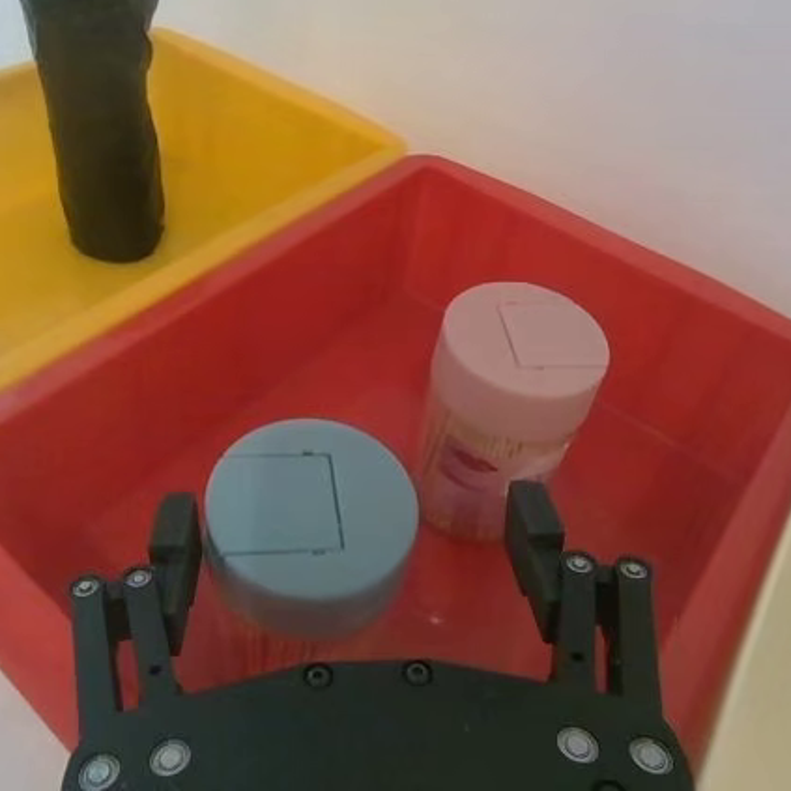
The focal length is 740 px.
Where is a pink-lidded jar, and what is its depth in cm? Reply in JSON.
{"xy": [517, 384], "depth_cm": 21.2}
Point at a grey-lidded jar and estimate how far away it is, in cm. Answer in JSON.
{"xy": [311, 520], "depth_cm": 16.2}
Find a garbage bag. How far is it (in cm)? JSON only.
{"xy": [100, 73], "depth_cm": 29.5}
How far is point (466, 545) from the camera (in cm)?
26.2
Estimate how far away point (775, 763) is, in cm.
21.8
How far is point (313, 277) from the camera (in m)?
0.296
